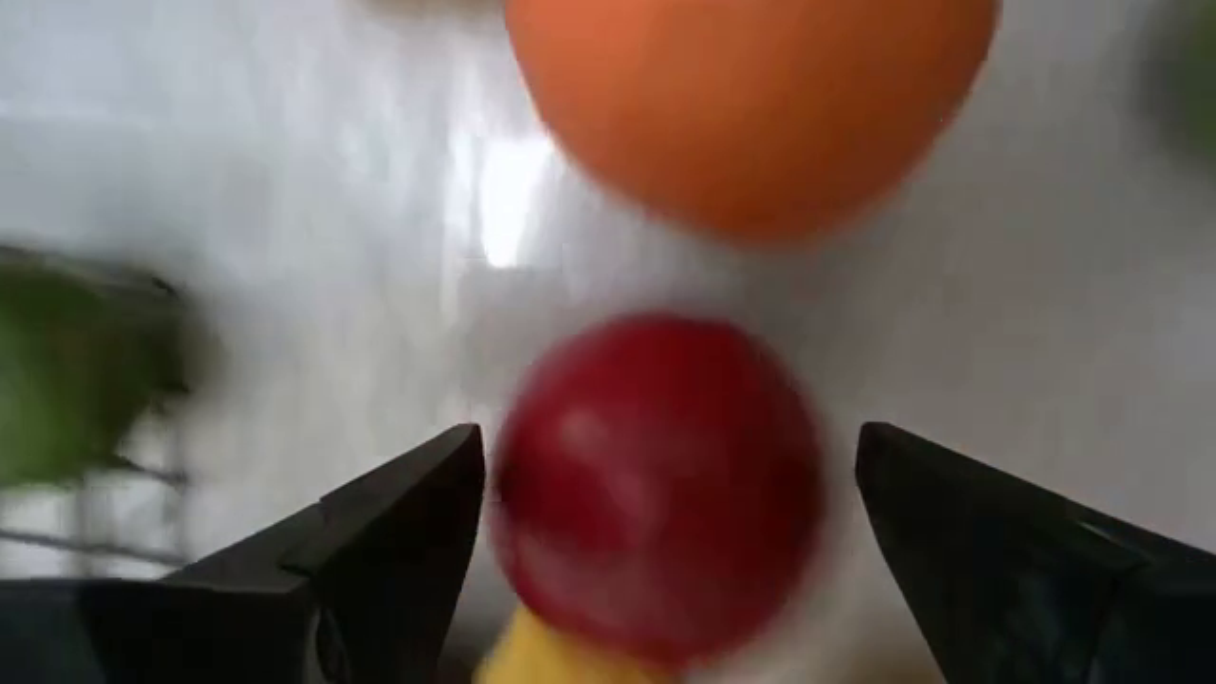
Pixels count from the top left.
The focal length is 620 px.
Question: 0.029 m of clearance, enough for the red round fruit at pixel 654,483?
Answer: No

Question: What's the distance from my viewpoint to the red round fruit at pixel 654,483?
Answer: Approx. 0.103 m

